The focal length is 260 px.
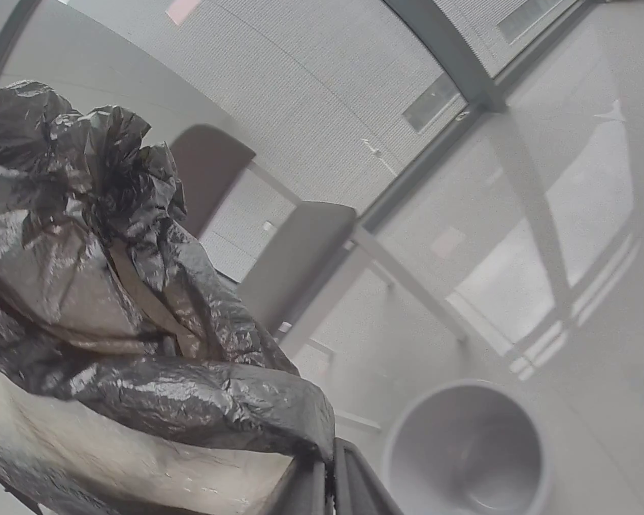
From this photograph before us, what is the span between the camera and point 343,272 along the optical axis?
428mm

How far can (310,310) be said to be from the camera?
0.422 m

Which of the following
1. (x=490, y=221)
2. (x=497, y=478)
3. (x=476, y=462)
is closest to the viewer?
(x=497, y=478)

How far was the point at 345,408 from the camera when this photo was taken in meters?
0.722

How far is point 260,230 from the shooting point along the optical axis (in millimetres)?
1175

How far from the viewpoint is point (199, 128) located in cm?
62.3

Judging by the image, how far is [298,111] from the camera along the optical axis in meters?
1.042

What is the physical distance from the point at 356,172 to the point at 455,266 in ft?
2.160

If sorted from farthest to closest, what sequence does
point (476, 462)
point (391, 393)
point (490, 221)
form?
point (490, 221) > point (391, 393) > point (476, 462)

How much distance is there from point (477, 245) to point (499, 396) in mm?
557

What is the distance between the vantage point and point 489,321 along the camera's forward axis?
21.67 inches

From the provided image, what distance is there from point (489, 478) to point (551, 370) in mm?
240

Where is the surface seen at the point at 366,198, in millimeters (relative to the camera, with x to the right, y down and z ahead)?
(210, -282, 1250)

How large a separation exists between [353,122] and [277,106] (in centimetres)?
32.3

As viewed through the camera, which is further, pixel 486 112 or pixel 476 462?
pixel 486 112

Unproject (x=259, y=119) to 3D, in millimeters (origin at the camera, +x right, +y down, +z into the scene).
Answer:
(-253, -573, 1030)

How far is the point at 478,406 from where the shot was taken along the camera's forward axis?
31.6 centimetres

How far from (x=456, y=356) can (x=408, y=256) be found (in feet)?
1.463

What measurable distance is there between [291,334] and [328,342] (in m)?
0.607

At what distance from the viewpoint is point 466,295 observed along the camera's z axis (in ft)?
2.133

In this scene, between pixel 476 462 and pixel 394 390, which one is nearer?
pixel 476 462

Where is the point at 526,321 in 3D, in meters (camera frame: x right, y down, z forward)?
(0.454, 0.124, 0.476)

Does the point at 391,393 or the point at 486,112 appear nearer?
the point at 391,393
